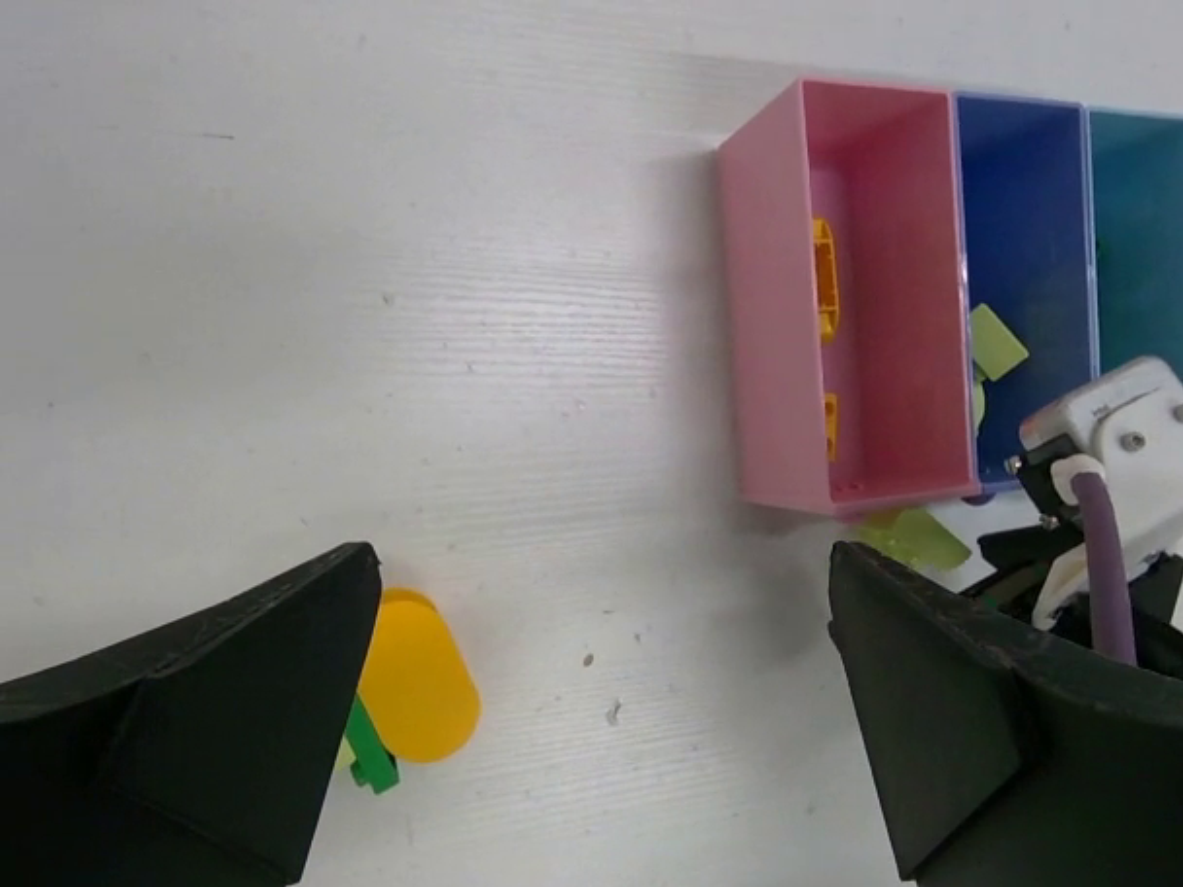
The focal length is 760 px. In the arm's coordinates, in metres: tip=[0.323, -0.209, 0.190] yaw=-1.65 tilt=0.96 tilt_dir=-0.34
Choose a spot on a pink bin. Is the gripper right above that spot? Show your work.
Pink bin: pixel (859, 156)
Going straight down, the gripper lands at: (464, 528)
Gap right in the image ≈ 0.180 m
Gap up in the image ≈ 0.175 m
Image right, in the arm's axes = (cos(yaw), sin(yaw)) = (cos(-1.65), sin(-1.65)) = (-0.079, -0.997)
Image up, in the arm's axes = (-sin(yaw), cos(yaw)) = (0.997, -0.079)
Move = gap right · image right + gap up · image up = 0.180 · (-0.079, -0.997) + 0.175 · (0.997, -0.079) = (0.160, -0.193) m
New position = tip + move = (0.323, -0.209) + (0.160, -0.193) = (0.483, -0.402) m
Length of the move = √(0.160² + (-0.193)²) = 0.251 m
Lined up (within 0.02 m)? 0.251 ≥ 0.02, so no
